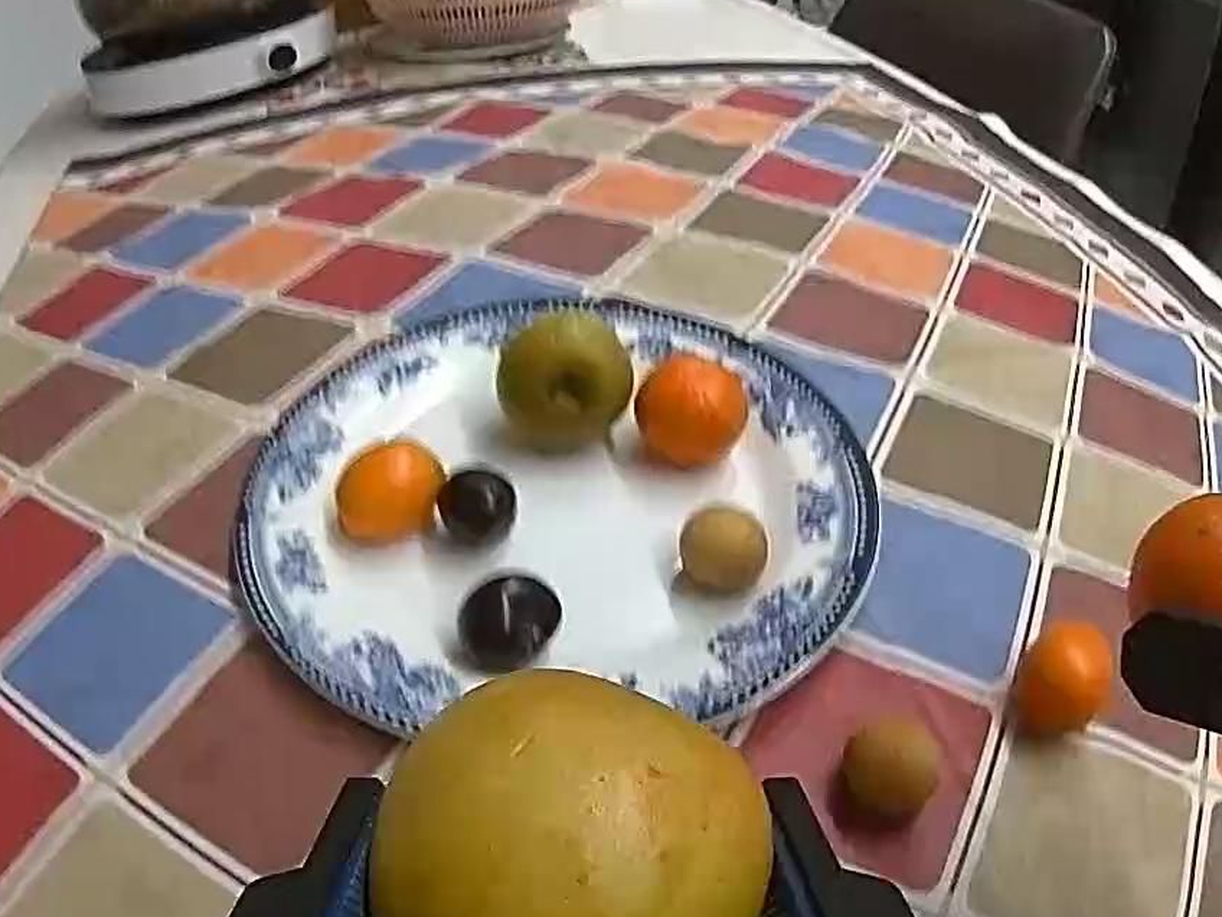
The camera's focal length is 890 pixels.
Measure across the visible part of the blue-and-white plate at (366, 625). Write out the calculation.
Physical size: about 21.3 cm
Opposite edges: (237, 526), (878, 505)
Size in the image = sqrt((878 - 237)^2 + (526 - 505)^2) = 641 px
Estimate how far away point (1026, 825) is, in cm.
21.7
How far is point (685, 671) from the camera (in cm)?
24.3
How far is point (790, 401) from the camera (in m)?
0.321
